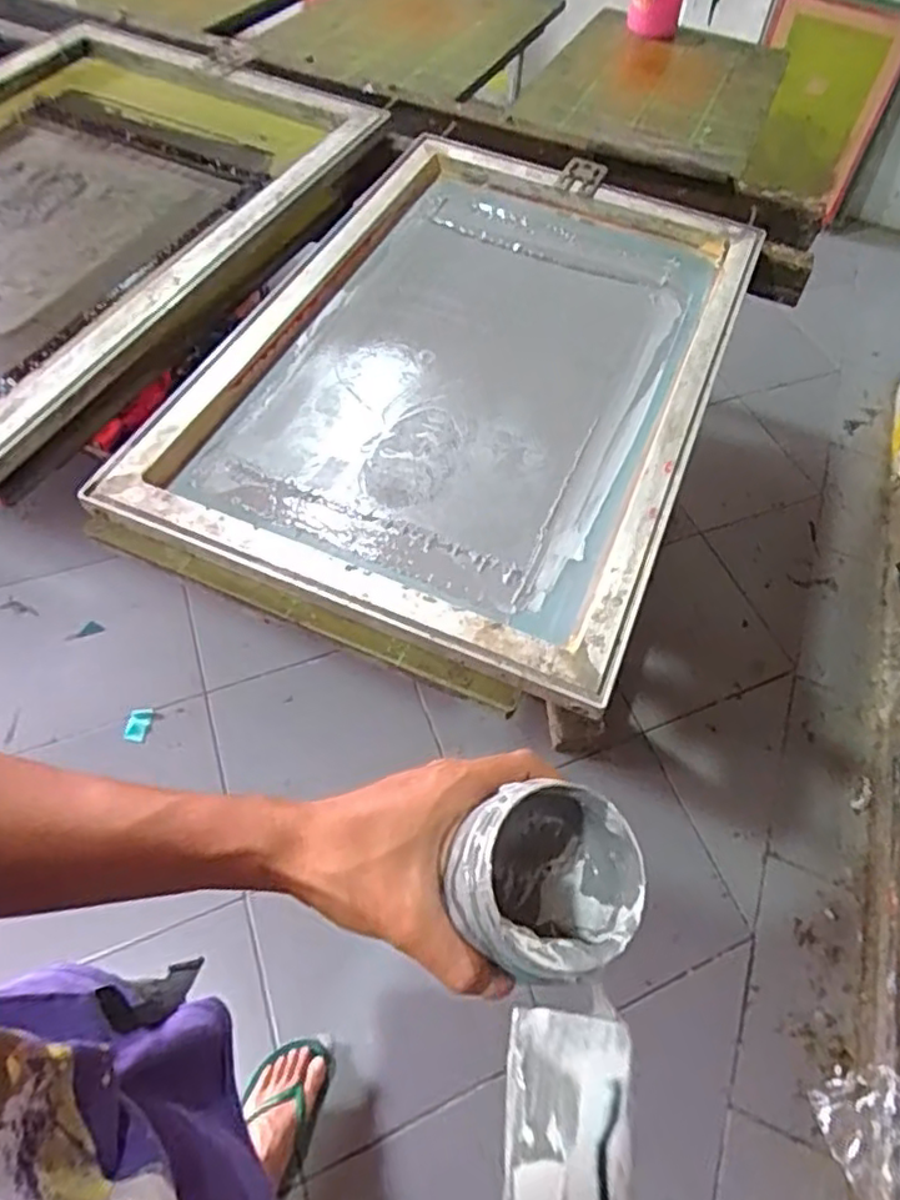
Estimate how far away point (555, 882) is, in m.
0.316
